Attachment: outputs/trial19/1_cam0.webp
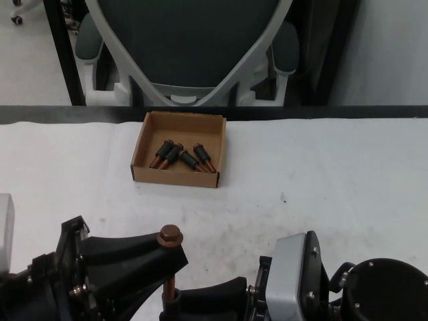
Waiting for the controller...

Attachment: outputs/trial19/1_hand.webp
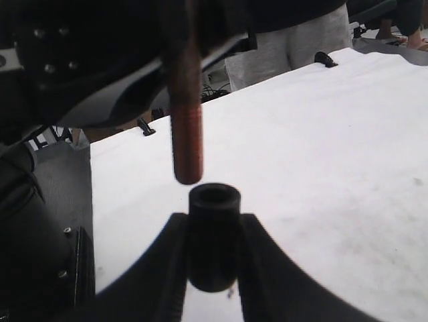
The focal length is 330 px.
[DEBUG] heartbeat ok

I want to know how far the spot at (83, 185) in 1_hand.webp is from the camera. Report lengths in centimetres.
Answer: 51.8 centimeters
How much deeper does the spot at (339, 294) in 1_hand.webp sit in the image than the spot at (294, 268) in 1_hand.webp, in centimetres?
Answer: 18.2 centimeters
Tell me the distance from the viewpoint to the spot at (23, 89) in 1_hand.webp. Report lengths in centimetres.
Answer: 12.8 centimeters
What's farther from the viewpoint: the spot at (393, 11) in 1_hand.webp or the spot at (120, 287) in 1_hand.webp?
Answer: The spot at (393, 11) in 1_hand.webp
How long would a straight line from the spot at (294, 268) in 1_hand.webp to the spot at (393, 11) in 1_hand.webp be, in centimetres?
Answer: 284.1 centimeters
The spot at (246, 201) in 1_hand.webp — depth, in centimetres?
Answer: 39.0 centimeters
